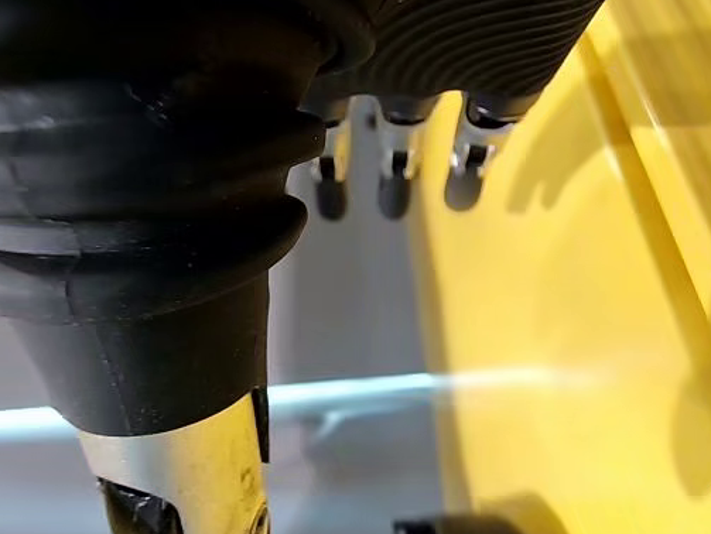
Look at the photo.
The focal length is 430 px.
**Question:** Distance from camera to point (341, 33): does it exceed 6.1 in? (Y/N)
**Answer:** N

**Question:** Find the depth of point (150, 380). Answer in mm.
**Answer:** 69 mm

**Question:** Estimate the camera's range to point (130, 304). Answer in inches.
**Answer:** 2.3 in

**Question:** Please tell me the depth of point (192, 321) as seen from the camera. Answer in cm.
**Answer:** 6.6 cm

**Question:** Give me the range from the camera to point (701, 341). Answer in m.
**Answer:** 0.155 m

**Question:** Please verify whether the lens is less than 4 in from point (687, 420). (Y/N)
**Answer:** N

